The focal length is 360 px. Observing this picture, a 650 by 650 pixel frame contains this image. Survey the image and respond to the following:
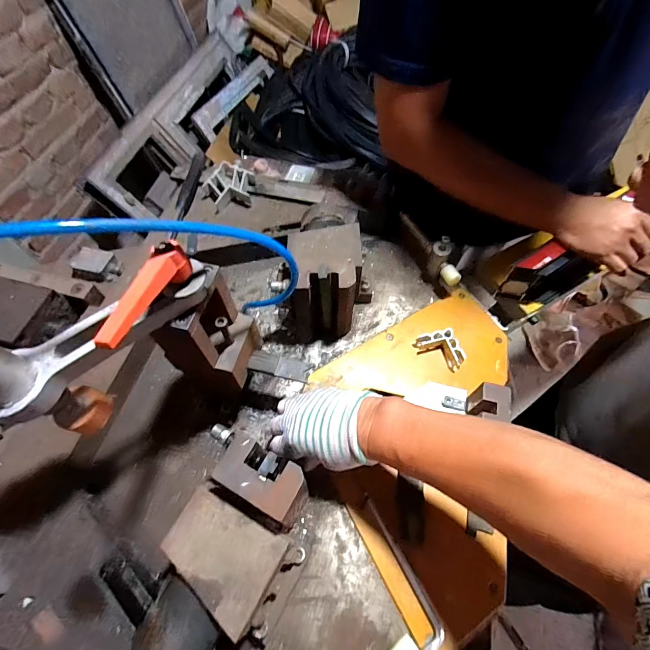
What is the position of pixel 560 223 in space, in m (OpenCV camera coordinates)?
(0.341, -0.148, 0.518)

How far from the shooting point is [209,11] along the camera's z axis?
159.2 centimetres

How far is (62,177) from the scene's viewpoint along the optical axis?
1180 mm

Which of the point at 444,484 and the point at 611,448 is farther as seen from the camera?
the point at 611,448

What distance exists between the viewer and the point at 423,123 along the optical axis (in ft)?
1.575

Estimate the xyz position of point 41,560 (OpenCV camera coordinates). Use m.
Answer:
(-0.285, 0.237, 0.375)

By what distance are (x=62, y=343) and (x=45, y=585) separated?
0.852 feet

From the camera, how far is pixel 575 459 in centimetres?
24.2

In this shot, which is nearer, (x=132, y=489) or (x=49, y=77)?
(x=132, y=489)

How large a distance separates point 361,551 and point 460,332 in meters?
0.327

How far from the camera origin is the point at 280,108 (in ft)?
4.309

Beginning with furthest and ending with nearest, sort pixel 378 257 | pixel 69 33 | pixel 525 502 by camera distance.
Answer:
pixel 69 33 → pixel 378 257 → pixel 525 502

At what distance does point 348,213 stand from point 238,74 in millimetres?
1273

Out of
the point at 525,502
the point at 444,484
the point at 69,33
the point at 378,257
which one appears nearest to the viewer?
the point at 525,502

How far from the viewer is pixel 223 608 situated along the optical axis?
321 millimetres

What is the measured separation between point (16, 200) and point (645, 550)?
4.755ft

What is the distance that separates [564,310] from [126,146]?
1.732 m

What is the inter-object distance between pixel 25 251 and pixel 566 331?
6.389 feet

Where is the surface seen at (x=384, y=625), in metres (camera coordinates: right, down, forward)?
(0.063, 0.317, 0.386)

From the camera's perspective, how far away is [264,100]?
1.370 metres

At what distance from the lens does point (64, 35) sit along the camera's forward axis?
1.054m

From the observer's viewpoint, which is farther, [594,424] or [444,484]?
[594,424]

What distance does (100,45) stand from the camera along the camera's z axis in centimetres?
110.3
